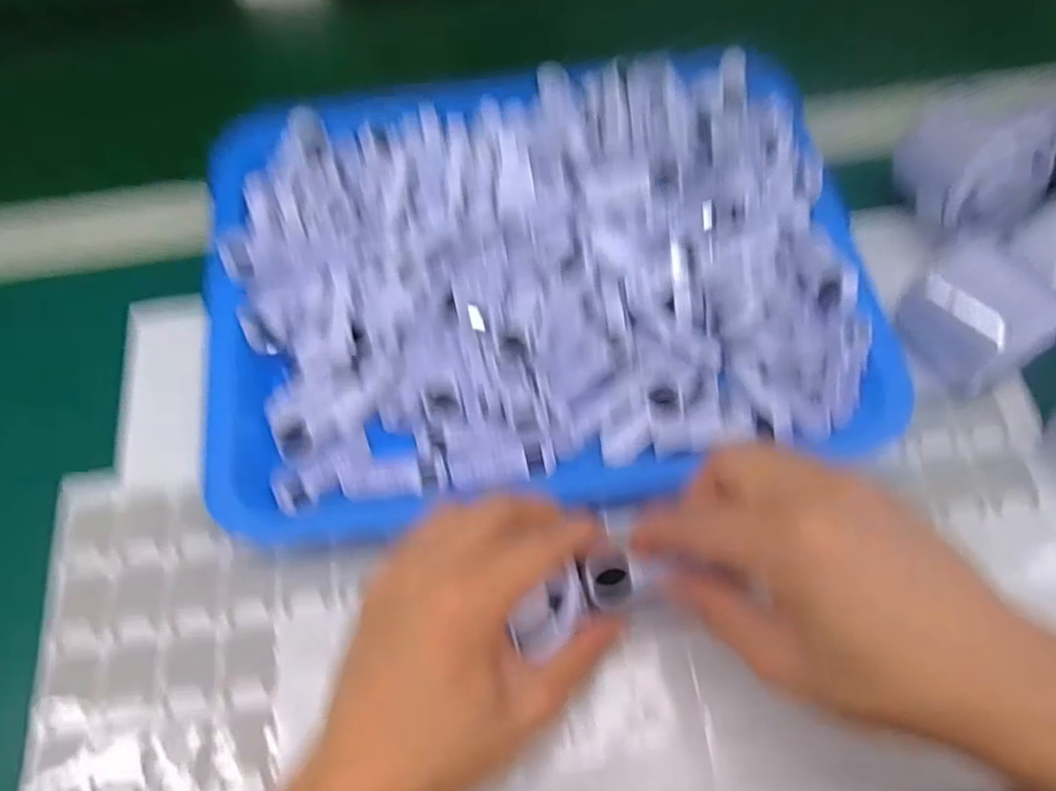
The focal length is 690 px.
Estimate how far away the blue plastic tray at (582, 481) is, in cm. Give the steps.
Endpoints: (200, 441), (901, 341)
Physical size ≈ 37.3 cm
Size in the image = √((901 - 200)² + (441 - 341)²) = 708 px
Distance = focal length × physical size / size in the image = 690 × 37.3 / 708 = 36.4 cm
